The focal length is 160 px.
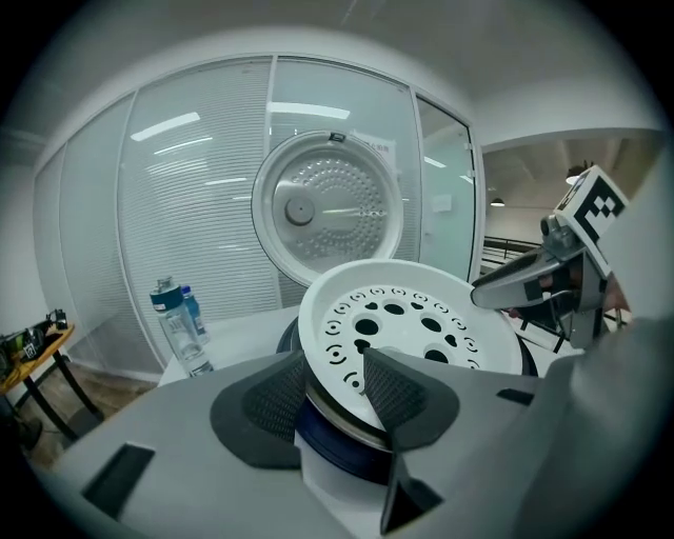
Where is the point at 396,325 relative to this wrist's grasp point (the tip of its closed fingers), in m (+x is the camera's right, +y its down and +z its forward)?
(0.061, 0.008, 0.058)

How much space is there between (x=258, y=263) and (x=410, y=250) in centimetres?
109.3

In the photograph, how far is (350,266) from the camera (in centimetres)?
18.2

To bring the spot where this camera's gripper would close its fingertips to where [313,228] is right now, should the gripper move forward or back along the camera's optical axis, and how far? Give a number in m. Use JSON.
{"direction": "forward", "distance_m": 0.131}

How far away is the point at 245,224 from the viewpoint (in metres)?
0.794

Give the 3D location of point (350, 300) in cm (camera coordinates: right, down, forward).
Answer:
(1.7, 3.3, 17.9)

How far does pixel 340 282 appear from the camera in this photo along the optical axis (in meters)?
0.175

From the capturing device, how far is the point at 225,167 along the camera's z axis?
0.681 m

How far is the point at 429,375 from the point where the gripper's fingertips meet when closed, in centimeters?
6.1

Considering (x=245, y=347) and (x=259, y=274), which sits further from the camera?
(x=259, y=274)

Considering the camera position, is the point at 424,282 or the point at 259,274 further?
the point at 259,274

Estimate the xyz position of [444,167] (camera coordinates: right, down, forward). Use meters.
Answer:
(1.050, -0.998, 1.194)

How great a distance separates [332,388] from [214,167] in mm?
1090

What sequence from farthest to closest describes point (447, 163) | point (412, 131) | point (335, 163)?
point (447, 163), point (412, 131), point (335, 163)

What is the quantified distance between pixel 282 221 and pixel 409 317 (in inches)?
8.37

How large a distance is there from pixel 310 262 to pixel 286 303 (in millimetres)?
799

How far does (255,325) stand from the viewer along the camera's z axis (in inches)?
21.01

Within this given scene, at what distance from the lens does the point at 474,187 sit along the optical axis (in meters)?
1.293

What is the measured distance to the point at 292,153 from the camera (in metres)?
0.199

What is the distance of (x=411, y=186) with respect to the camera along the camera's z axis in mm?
1047

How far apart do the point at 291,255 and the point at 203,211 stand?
0.869m

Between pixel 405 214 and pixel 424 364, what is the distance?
122.4 centimetres

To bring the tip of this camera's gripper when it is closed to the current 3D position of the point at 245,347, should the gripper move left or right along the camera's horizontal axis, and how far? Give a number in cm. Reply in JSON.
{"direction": "left", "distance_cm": 27.8}

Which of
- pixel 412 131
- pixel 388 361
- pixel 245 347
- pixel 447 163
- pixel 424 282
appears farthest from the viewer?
pixel 447 163

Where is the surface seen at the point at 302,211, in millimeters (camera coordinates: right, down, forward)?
(-48, -88, 221)

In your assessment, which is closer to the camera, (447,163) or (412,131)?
(412,131)

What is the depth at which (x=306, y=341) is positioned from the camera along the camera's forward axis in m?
0.116
